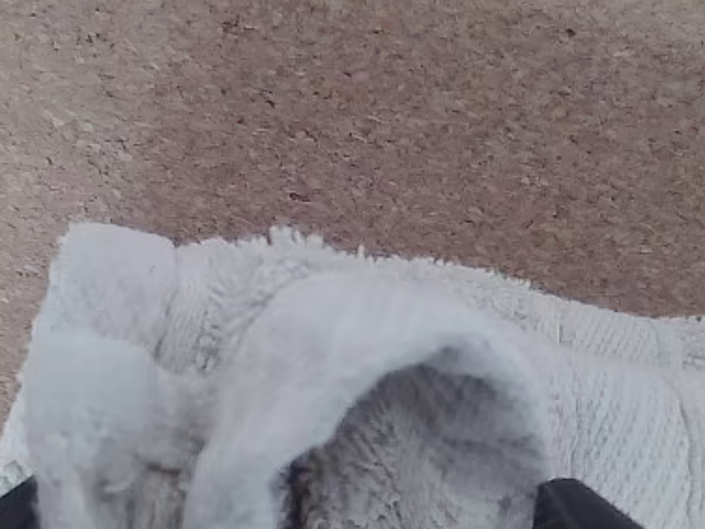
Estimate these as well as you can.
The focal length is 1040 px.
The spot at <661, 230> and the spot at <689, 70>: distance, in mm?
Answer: 28 mm
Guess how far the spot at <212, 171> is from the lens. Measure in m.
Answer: 0.156 m
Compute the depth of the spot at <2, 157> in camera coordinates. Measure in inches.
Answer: 6.0 in
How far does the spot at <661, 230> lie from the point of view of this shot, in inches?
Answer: 6.4 in
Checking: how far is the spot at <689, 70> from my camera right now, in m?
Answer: 0.163 m
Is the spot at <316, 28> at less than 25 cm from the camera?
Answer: Yes
